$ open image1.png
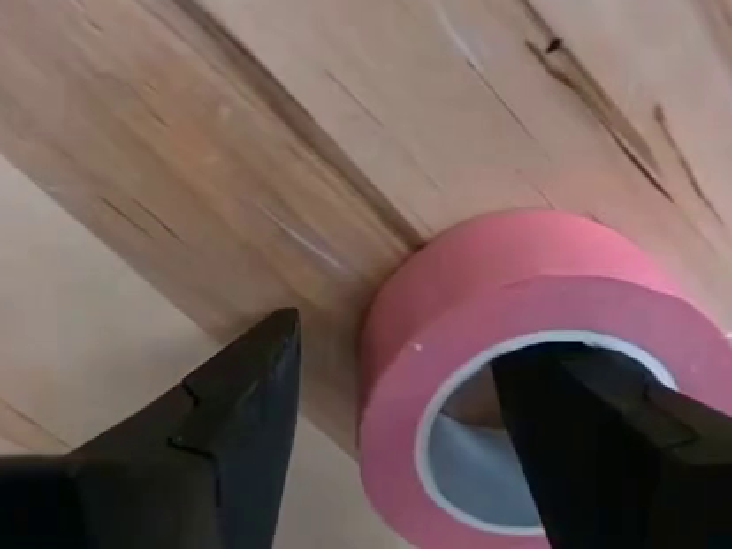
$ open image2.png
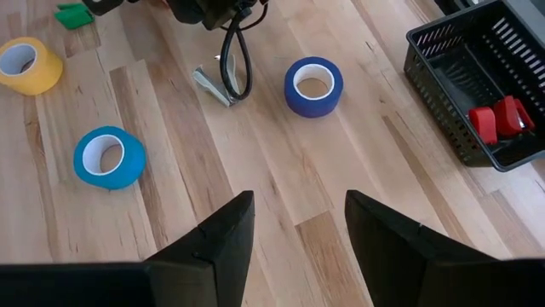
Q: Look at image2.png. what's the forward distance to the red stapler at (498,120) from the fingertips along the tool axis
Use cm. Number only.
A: 18.2
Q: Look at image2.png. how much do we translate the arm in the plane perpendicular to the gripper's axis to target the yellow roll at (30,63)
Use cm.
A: 31.3 left, 4.2 up
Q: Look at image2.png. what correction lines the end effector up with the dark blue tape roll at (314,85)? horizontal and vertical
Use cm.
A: 3.0 right, 1.8 up
